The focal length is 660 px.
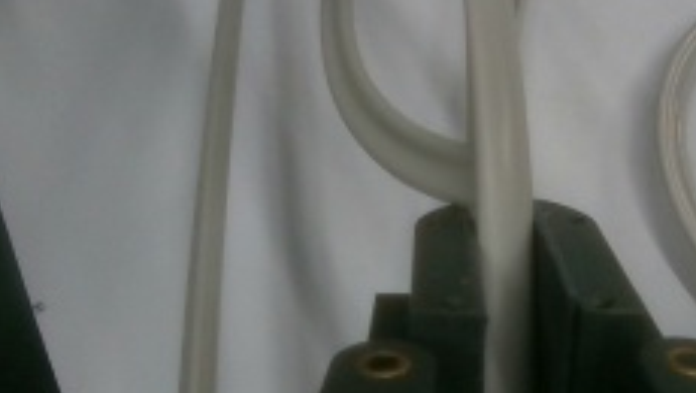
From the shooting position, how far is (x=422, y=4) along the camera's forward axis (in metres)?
0.232

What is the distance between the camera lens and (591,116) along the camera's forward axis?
0.677 feet

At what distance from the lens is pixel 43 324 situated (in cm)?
20.1

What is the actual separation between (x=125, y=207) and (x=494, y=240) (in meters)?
0.146

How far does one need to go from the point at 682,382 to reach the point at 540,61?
0.169 meters

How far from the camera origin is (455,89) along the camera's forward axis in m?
0.216

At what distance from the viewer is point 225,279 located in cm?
19.9

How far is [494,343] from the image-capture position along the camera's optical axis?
0.296 feet

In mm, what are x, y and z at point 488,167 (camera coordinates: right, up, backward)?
(23, 5, -106)

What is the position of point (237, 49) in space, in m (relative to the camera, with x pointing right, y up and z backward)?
(-0.037, 0.050, -0.233)

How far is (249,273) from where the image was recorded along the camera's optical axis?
0.199m

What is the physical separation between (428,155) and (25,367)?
0.597ft

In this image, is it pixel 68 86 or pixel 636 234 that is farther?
pixel 68 86

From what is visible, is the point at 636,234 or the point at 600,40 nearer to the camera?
the point at 636,234

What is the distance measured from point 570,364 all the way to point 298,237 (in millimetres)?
133

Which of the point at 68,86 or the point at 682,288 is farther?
the point at 68,86

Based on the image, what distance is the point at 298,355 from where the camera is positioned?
0.615 ft

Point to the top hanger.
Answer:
(497, 77)
